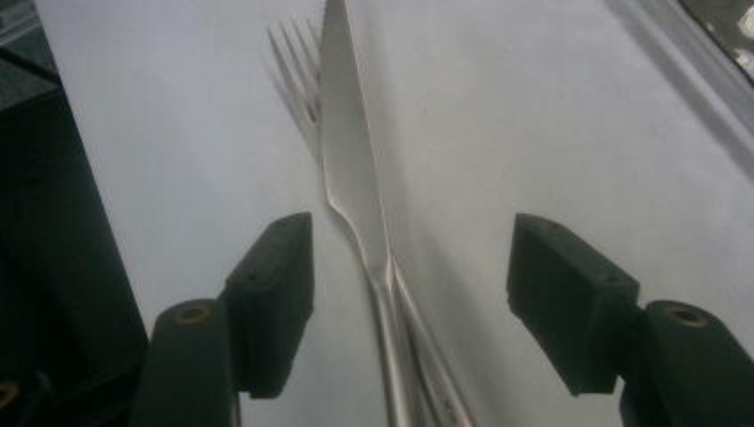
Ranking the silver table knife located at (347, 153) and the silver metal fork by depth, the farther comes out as the silver metal fork.
